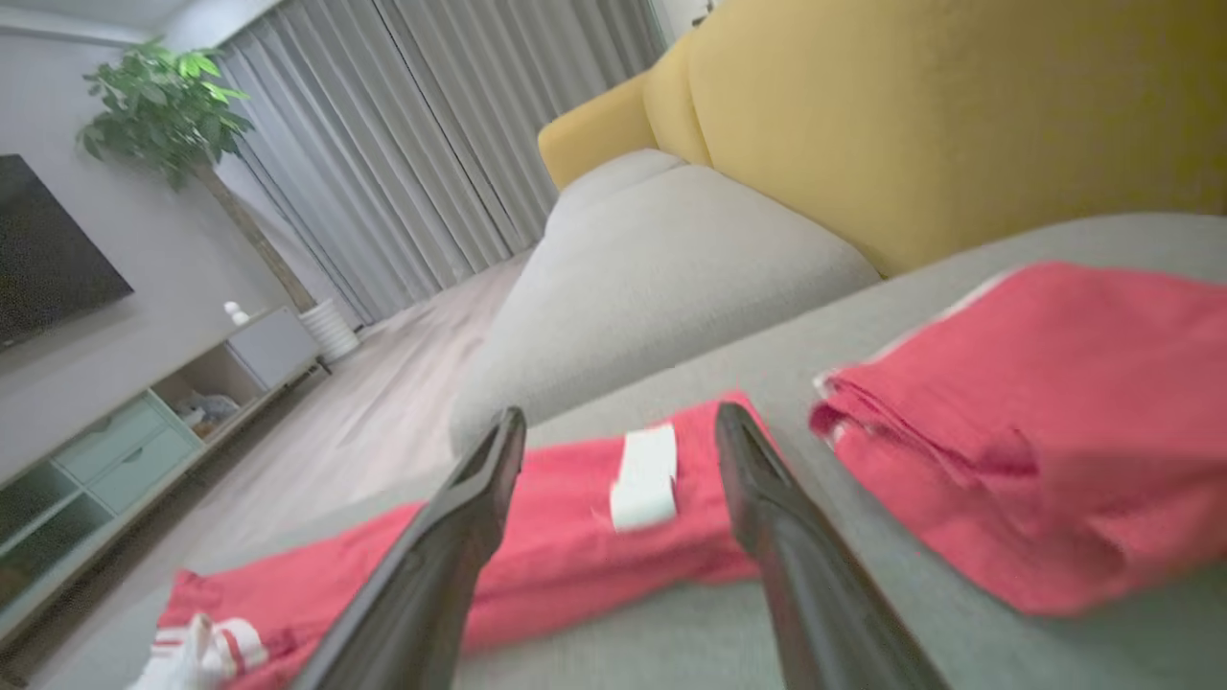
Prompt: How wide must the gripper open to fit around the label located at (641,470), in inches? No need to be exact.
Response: 1 inch.

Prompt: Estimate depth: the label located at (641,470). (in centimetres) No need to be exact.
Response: 21 centimetres.

